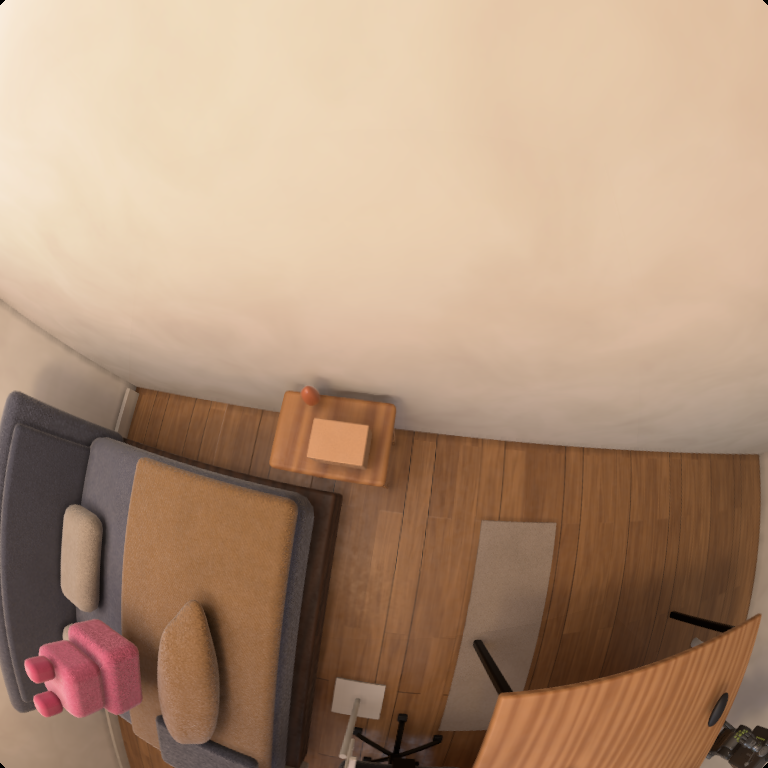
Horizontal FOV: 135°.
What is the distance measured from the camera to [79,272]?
2.012 feet

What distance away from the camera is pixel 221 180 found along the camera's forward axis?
1.265 feet

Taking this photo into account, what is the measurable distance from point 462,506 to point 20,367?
102.09 inches

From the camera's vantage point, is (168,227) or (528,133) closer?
(528,133)

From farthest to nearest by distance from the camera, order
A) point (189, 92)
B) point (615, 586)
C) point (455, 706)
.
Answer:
point (615, 586) → point (455, 706) → point (189, 92)

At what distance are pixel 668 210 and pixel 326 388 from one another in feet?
3.96

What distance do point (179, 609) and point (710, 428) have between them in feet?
8.60

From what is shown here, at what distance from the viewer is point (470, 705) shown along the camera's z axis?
1153 millimetres

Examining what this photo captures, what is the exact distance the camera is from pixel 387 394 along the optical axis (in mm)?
1240

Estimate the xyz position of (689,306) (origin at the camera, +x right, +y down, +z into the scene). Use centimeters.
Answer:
(62.2, -15.8, 44.0)

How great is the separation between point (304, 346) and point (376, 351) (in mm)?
216

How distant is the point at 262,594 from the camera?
95.8 cm

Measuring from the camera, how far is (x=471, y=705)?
3.779ft

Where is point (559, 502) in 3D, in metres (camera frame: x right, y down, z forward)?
(0.995, 0.672, 1.574)

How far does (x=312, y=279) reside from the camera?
61.9 cm

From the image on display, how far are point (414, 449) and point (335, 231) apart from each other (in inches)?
55.64

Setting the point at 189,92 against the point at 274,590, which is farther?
the point at 274,590

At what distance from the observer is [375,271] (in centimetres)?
57.3

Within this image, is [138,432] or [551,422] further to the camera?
[138,432]

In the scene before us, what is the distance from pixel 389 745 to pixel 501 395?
7.096ft

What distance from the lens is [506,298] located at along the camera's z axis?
0.58m

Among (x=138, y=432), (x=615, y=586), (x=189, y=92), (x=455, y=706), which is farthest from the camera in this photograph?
(x=138, y=432)

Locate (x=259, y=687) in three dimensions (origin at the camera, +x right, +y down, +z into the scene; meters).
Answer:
(-0.486, 1.185, 0.806)
